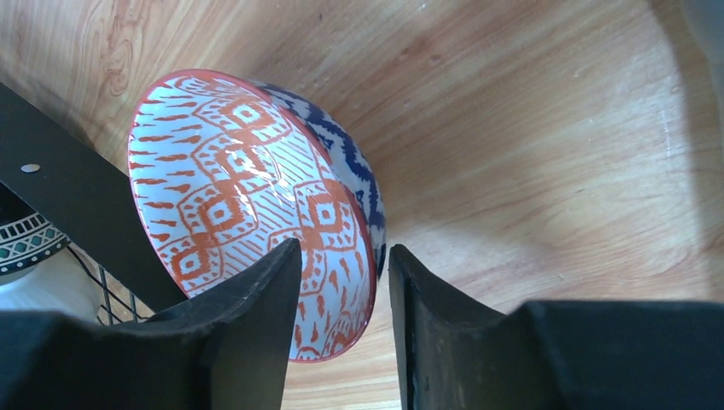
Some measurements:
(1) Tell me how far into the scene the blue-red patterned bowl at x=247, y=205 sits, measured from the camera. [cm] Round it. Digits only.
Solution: 18
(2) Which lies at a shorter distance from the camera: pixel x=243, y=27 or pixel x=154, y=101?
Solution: pixel x=154, y=101
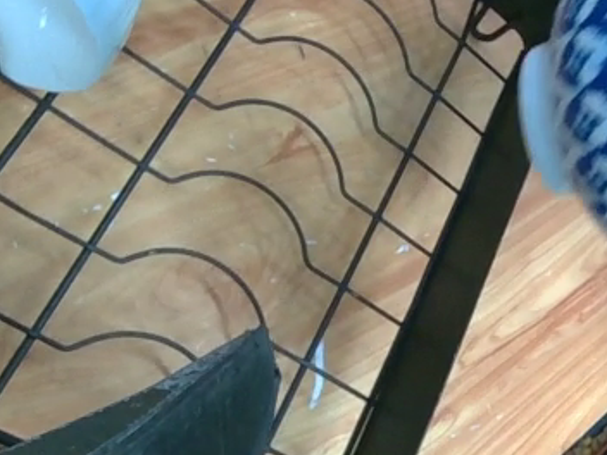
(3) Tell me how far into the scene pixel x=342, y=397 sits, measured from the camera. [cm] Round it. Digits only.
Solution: 33
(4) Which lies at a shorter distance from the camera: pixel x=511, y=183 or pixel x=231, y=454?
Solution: pixel x=231, y=454
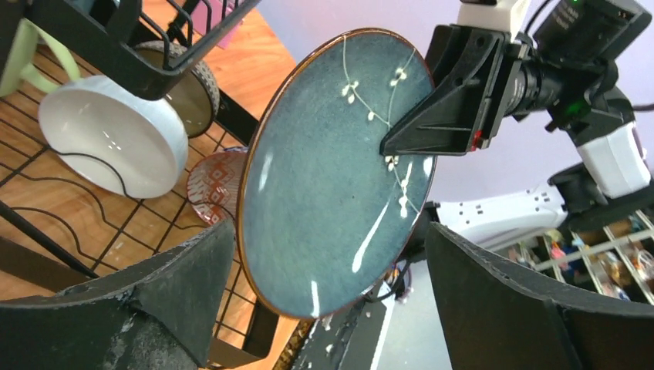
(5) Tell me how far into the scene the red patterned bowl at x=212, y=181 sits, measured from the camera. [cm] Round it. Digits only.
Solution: 40
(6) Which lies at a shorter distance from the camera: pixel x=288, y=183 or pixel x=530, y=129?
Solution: pixel x=288, y=183
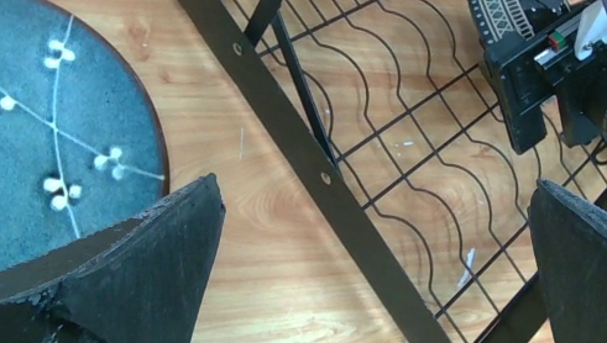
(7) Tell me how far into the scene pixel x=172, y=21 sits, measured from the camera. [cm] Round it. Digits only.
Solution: 38
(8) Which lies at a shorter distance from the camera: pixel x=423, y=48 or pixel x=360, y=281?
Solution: pixel x=360, y=281
